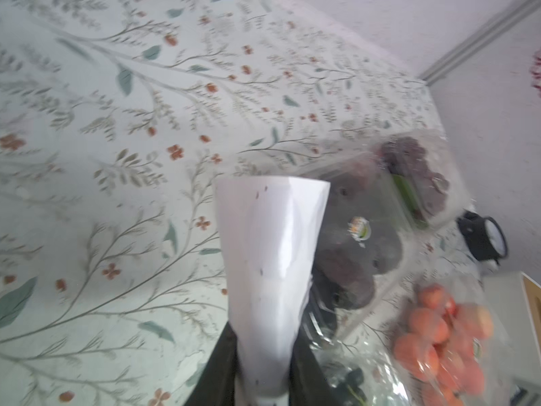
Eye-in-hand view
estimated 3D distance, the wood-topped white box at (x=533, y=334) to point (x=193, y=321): 55 centimetres.
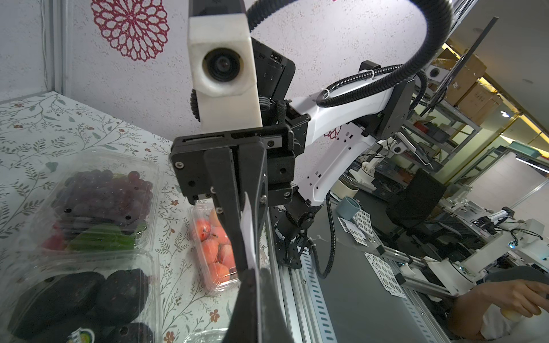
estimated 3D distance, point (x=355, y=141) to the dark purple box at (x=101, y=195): 47 centimetres.
